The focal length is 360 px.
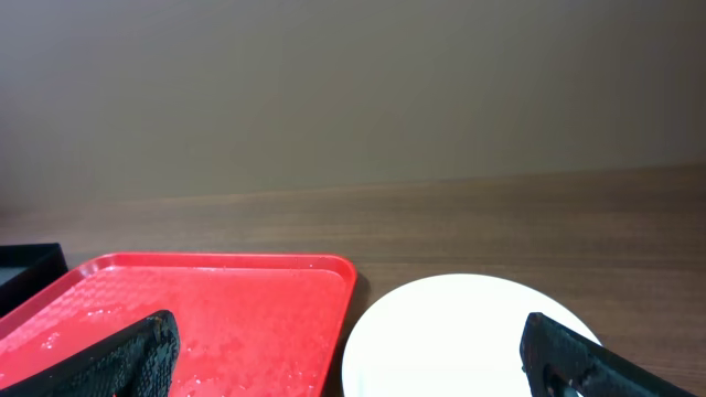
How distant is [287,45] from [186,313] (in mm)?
416

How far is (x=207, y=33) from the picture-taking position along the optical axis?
0.58 m

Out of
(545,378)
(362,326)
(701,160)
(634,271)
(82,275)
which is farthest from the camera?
(701,160)

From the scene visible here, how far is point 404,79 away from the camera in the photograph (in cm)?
55.8

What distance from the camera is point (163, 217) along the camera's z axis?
0.64 metres

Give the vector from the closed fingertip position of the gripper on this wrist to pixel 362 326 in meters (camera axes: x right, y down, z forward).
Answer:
(0.011, 0.076, 0.209)

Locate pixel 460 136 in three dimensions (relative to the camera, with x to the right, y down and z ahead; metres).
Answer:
(0.180, -0.099, 0.580)

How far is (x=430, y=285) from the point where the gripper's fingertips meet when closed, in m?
0.26

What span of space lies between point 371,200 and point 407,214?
0.263ft

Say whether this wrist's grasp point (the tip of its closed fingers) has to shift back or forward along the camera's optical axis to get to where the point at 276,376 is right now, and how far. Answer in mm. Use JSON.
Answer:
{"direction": "forward", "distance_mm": 205}

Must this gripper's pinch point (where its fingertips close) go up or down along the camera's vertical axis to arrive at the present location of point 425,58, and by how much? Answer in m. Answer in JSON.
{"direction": "up", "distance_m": 0.243}

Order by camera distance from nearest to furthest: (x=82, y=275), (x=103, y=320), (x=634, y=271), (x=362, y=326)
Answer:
(x=362, y=326) < (x=634, y=271) < (x=103, y=320) < (x=82, y=275)

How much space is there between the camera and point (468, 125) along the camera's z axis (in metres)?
0.57

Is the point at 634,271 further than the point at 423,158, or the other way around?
the point at 423,158

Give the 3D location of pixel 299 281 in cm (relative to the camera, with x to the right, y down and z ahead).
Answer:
(-5.7, 9.6, 40.8)

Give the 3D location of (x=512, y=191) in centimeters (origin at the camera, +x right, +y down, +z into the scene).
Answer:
(24.3, -0.9, 53.3)

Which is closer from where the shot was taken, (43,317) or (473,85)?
(43,317)

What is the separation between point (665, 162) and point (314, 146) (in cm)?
55.3

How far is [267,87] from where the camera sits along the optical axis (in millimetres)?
602

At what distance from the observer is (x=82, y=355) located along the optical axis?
0.07 metres

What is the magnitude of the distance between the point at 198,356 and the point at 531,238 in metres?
0.38

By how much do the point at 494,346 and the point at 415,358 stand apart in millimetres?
65

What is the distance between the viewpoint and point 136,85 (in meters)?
0.64

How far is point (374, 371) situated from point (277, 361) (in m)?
0.09

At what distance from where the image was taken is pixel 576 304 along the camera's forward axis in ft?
1.06

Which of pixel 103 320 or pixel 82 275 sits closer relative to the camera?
pixel 103 320

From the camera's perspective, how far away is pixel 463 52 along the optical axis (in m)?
0.53
